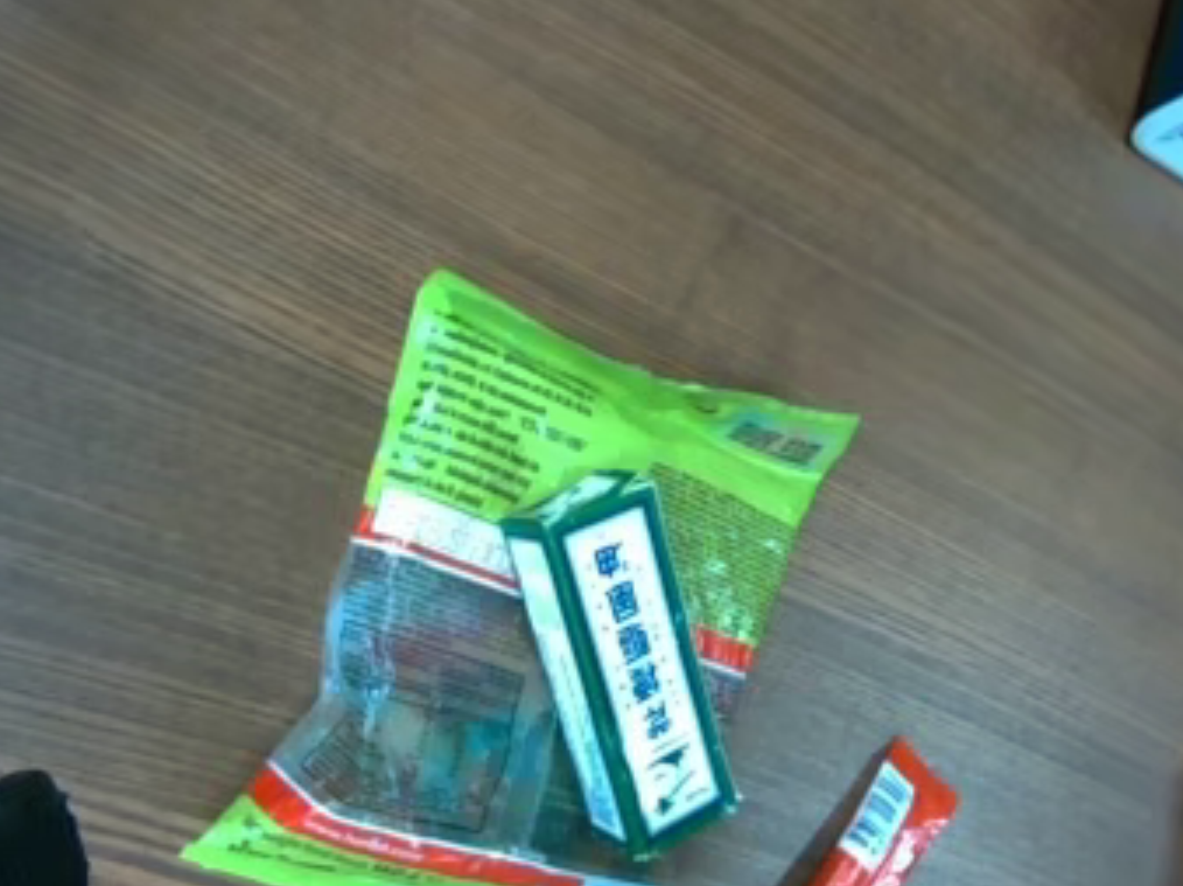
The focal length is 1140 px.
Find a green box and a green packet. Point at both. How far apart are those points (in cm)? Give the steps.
Green box: pixel (589, 548), depth ≈ 28.4 cm
Green packet: pixel (411, 817), depth ≈ 28.2 cm
Gap in the image plane ≈ 8.0 cm
Depth gap = 28.4 − 28.2 = 0.2 cm
Total distance = √(gap in the image plane² + depth gap²) = √(8.0² + 0.2²) = 8.0 cm
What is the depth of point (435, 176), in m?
0.319
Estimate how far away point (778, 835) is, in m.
0.364
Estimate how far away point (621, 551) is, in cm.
28.8
